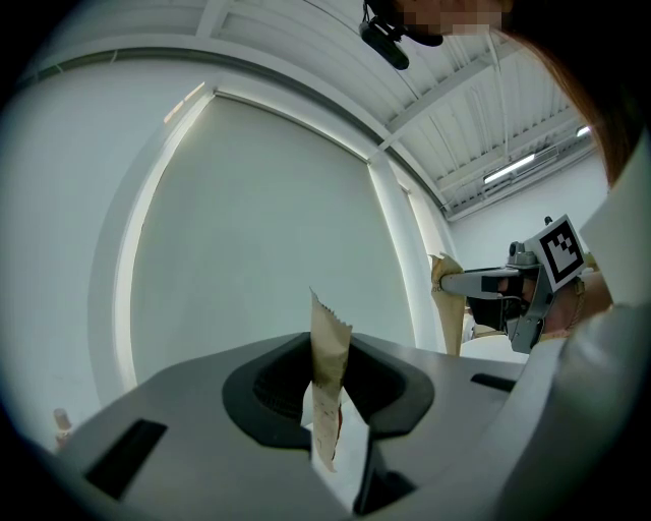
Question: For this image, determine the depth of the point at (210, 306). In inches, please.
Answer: around 16.6 inches

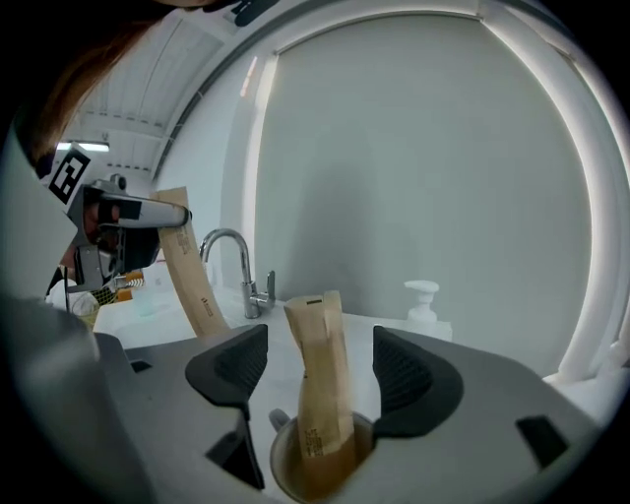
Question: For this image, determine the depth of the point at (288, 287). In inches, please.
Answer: around 25.0 inches

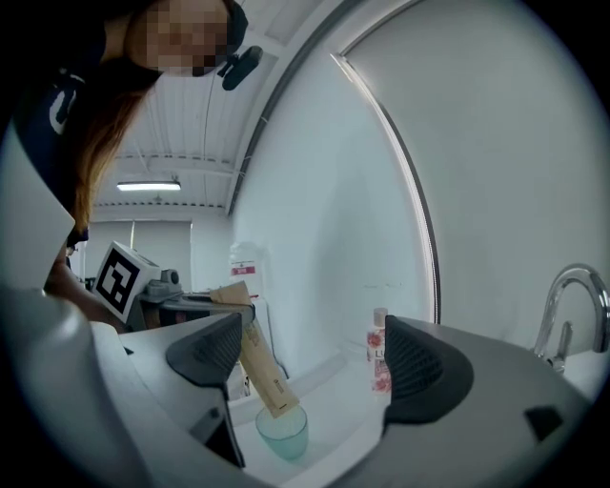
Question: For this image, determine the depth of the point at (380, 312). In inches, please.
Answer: around 11.0 inches

